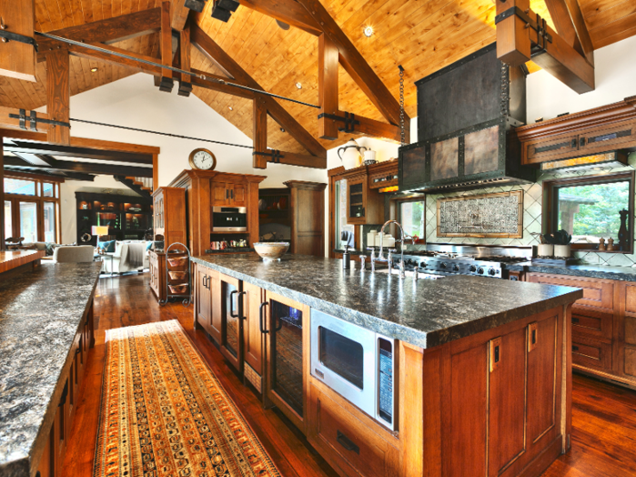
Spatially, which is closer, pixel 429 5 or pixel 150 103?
pixel 429 5

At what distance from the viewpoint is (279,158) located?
20.8 ft

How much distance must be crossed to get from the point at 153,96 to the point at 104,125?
133 cm

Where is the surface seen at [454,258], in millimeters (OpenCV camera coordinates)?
(1591, 229, 3749)

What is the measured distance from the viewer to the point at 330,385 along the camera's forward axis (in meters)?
1.47

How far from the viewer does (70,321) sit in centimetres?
125

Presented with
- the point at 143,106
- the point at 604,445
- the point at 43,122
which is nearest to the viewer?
the point at 604,445

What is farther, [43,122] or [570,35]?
[43,122]

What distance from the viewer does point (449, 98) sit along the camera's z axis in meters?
3.90

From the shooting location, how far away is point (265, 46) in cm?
562

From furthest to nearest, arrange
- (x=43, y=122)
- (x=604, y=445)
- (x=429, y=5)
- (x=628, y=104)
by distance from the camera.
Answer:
(x=43, y=122), (x=429, y=5), (x=628, y=104), (x=604, y=445)

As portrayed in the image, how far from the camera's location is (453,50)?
3909 millimetres

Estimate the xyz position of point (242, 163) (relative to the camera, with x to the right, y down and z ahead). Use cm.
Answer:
(-188, -187, 804)

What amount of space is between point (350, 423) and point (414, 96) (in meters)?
4.63

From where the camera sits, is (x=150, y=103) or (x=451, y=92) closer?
(x=451, y=92)

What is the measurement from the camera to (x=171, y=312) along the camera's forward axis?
15.6ft

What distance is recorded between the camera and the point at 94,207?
42.8 feet

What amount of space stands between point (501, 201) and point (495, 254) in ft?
2.06

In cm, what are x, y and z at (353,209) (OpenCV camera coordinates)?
(64, -51, 580)

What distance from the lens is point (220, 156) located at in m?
7.88

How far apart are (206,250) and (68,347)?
493cm

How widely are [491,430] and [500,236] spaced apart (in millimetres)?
3019

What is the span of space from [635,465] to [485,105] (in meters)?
3.21
